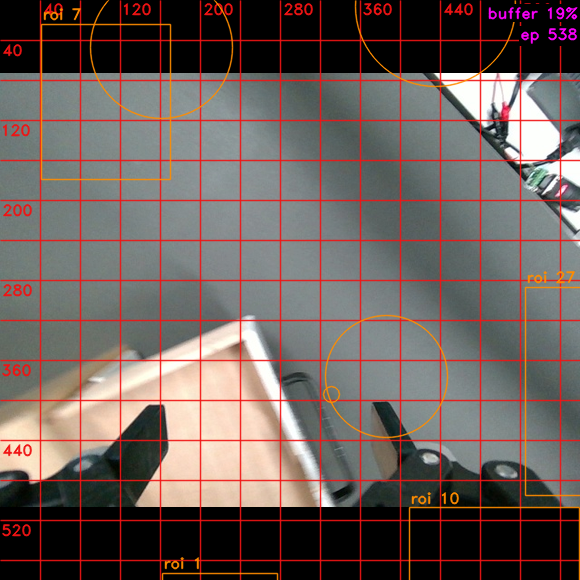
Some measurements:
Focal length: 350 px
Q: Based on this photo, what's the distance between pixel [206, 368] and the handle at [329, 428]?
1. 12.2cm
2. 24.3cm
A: 2
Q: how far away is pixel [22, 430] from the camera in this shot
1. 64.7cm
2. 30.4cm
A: 2
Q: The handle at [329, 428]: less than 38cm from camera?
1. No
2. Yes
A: 1
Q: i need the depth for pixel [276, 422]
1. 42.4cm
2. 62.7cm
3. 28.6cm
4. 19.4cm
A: 1
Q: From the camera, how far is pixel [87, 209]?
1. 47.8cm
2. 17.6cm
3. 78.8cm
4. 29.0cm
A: 1
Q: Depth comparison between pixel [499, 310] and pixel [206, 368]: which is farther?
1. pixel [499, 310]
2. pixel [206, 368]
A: 1
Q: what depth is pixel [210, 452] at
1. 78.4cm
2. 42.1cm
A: 2
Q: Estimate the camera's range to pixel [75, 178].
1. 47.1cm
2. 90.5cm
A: 1
